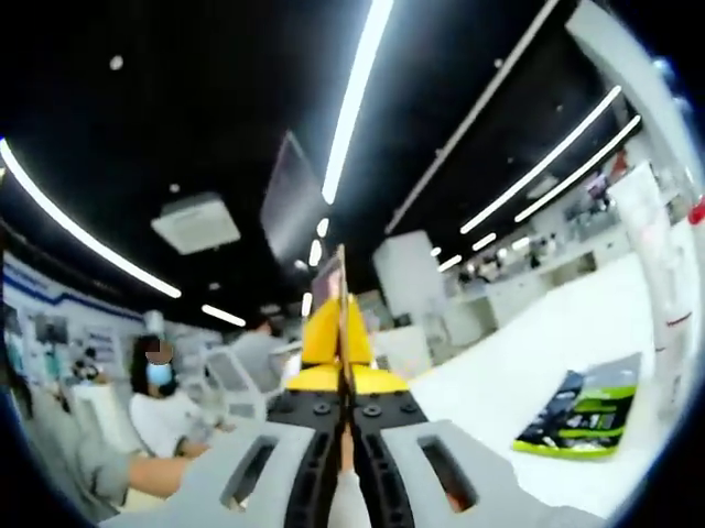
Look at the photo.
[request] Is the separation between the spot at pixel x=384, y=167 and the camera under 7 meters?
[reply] yes
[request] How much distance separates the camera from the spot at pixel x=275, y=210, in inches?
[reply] 41 inches
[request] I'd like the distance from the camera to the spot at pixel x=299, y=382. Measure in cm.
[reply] 8 centimeters
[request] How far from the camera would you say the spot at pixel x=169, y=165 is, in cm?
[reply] 174 centimeters
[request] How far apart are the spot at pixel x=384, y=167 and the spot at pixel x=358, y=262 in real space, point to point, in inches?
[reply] 103 inches
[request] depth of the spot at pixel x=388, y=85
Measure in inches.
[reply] 70 inches
